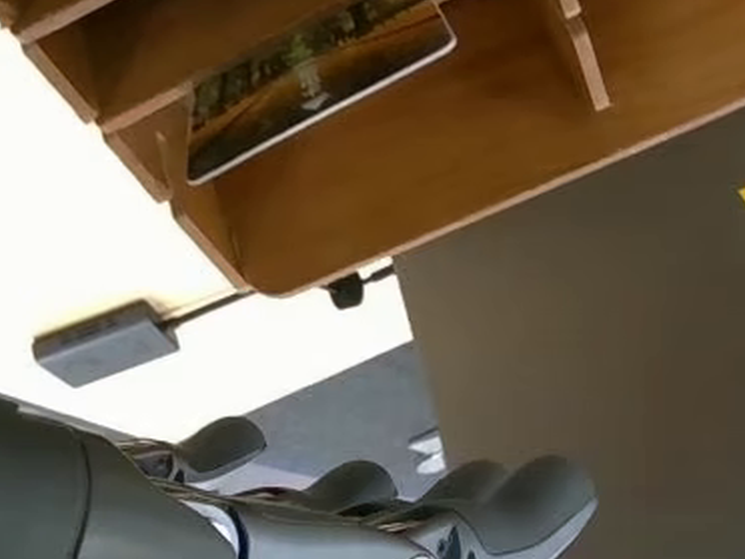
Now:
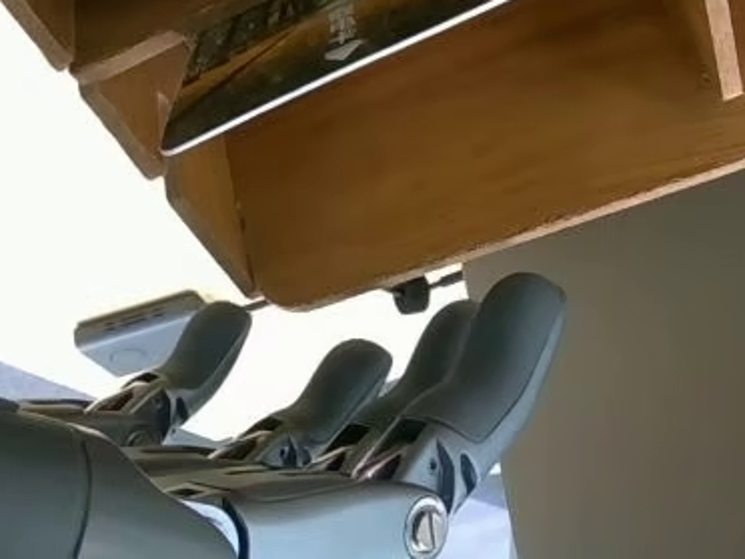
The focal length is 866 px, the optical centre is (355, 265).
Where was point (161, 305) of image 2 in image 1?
[114, 316]
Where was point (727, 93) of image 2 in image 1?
[598, 106]
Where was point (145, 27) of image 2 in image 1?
[153, 85]
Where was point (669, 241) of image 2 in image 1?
[571, 225]
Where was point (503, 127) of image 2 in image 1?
[429, 141]
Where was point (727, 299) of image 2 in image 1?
[622, 271]
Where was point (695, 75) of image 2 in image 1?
[573, 93]
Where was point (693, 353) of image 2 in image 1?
[598, 319]
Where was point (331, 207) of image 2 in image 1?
[294, 215]
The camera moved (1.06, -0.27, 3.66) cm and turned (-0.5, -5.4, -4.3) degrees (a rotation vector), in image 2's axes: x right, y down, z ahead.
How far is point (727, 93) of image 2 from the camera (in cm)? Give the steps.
Match in image 1: (598, 106)
Lens distortion: small
Corrected for the turn = (598, 106) rotated by (0.5, 5.4, 4.3) degrees = (701, 115)
Parallax in x = 701 - 727 = -26 px
Pixels from centre = 701 - 355 = 346 px
Depth = (focal length * move right - pixels from centre * move ahead) / parallax = (866 * 1.06 - 346 * 3.66) / (-26) = (917.96 - 1266.36) / (-26) = -348.4 / (-26) = 13.4 cm
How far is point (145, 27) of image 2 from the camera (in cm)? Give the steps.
Match in image 1: (153, 85)
Lens distortion: small
Corrected for the turn = (153, 85) rotated by (0.5, 5.4, 4.3) degrees = (251, 69)
Parallax in x = 251 - 145 = 106 px
Pixels from centre = 251 - 355 = -104 px
Depth = (focal length * move right - pixels from centre * move ahead) / parallax = (866 * 1.06 - (-104) * 3.66) / 106 = (917.96 - (-380.64)) / 106 = 1298.6 / 106 = 12.3 cm
